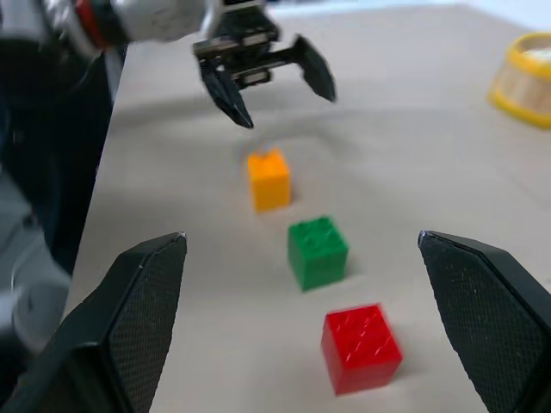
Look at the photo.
The distance from the camera to pixel [518, 83] comes out to 38 centimetres.
Ranking pixel [485, 95] and pixel [470, 343] by depth, the farther comes out as pixel [485, 95].
In the depth comparison of pixel [288, 51] and pixel [104, 295], the closer one is pixel [104, 295].
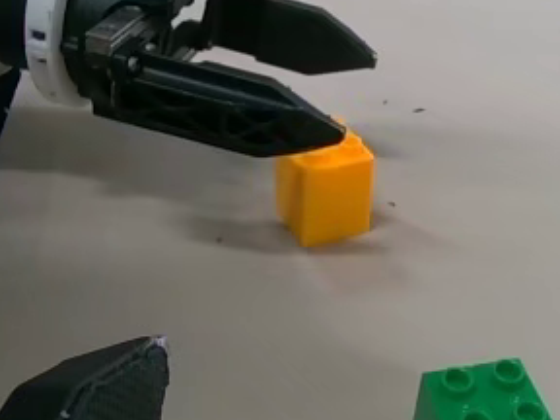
The distance from the camera to pixel [483, 209] comes out to 32 centimetres.
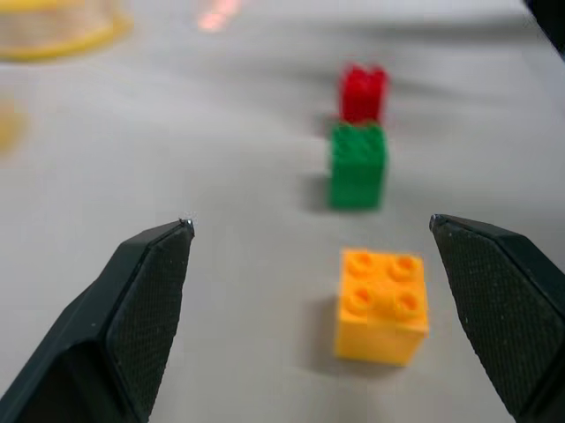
The distance from the camera to pixel [468, 268] comes out to 8 centimetres.
